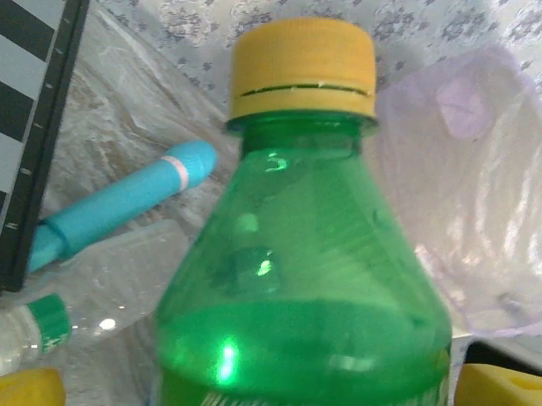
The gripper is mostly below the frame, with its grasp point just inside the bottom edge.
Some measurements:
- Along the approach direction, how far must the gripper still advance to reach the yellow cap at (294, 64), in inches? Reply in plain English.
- Moving straight along its axis, the tool tip reaches the level of the yellow cap at (294, 64) after 0.5in.
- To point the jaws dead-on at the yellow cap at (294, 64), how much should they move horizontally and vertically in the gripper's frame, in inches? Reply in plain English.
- In the end effector's frame, pointing the fingers straight at the yellow cap at (294, 64) calls for a shift of 0.3in right and 2.7in up.
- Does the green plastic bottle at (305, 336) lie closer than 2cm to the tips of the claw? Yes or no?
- no
